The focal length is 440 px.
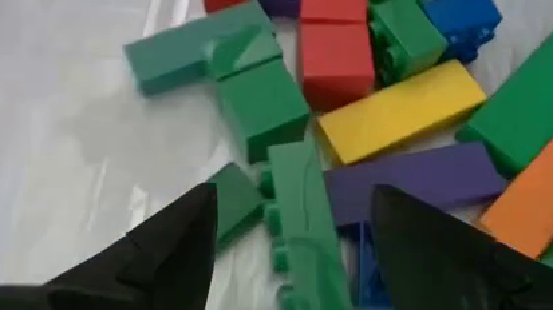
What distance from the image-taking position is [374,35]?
0.200m

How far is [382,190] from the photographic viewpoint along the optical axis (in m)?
0.103

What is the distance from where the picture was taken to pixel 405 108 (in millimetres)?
196

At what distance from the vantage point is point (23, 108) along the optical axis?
0.671 feet

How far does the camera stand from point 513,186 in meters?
0.186

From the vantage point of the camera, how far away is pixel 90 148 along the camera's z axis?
0.198 m

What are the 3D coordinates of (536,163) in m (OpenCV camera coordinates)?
(0.109, 0.003, 0.190)

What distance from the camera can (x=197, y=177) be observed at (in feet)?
0.643

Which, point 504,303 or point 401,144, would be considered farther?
point 401,144

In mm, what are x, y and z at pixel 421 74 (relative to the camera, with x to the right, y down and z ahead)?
(66, -37, 202)

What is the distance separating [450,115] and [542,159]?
0.041m

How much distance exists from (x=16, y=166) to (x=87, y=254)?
57 mm

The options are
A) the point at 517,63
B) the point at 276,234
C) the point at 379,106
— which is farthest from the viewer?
the point at 517,63

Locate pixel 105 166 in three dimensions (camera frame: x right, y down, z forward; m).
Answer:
(-0.080, 0.005, 0.195)

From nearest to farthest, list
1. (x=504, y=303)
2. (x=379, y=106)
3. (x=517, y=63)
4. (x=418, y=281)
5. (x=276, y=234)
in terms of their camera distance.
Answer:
(x=504, y=303)
(x=418, y=281)
(x=276, y=234)
(x=379, y=106)
(x=517, y=63)

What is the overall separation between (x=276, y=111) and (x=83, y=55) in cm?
11.4

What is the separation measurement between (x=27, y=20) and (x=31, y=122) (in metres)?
0.065

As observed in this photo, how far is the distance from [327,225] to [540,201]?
0.092 metres

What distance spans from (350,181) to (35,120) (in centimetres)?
15.2

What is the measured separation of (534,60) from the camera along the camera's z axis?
212 mm

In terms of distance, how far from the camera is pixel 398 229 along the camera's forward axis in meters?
0.091

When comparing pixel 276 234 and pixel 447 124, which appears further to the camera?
pixel 447 124
